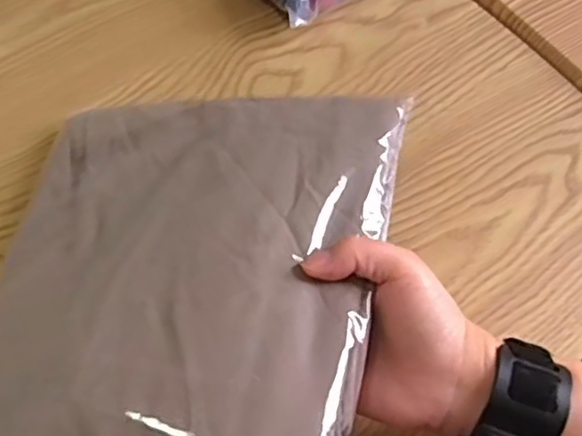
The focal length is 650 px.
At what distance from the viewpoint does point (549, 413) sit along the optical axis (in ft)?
0.99

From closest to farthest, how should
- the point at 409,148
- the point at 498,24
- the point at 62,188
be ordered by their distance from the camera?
the point at 62,188
the point at 409,148
the point at 498,24

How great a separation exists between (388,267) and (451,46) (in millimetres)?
271

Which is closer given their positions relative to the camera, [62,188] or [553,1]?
[62,188]

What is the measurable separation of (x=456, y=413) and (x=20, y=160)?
13.80 inches

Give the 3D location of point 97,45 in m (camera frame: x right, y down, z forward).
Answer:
(-0.160, -0.143, 0.529)

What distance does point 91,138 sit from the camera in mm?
437

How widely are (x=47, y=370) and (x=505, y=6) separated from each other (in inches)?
17.71

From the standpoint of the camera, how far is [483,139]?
480 millimetres

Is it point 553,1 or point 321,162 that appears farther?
point 553,1

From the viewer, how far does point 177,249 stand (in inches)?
13.55

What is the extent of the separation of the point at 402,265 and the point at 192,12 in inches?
12.94

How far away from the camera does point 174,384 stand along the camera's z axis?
0.30 metres

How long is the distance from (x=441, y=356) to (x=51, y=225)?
23.9 centimetres

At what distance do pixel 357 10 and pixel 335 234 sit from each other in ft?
0.91

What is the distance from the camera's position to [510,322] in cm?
41.0

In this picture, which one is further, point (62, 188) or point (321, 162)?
point (62, 188)

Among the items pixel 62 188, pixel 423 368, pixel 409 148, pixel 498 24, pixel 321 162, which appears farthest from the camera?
pixel 498 24

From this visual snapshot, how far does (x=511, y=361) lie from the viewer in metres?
0.32

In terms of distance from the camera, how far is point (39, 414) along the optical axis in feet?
0.99

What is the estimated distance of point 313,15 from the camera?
0.51m

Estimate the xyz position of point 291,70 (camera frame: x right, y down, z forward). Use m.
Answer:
(0.001, -0.117, 0.504)

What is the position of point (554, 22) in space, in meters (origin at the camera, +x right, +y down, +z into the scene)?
(0.217, -0.162, 0.528)
